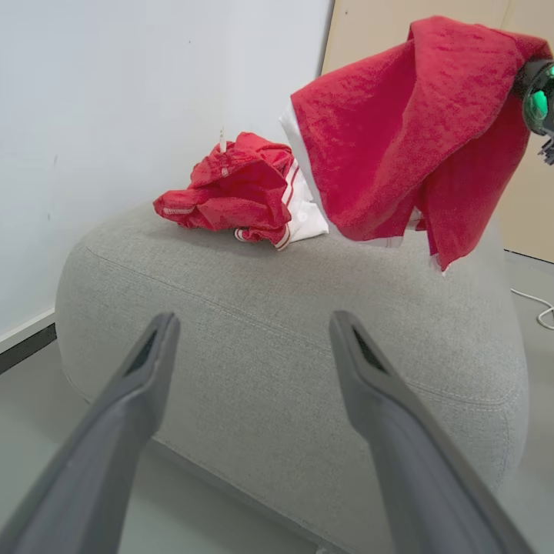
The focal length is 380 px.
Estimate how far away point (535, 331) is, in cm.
102.7
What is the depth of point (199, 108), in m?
0.909
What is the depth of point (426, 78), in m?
0.238
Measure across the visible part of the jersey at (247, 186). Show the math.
Real size ≈ 12.5 cm
Edges: (235, 237), (260, 136)
Size in pixels = sqrt((260 - 235)^2 + (237 - 136)^2) = 104 px
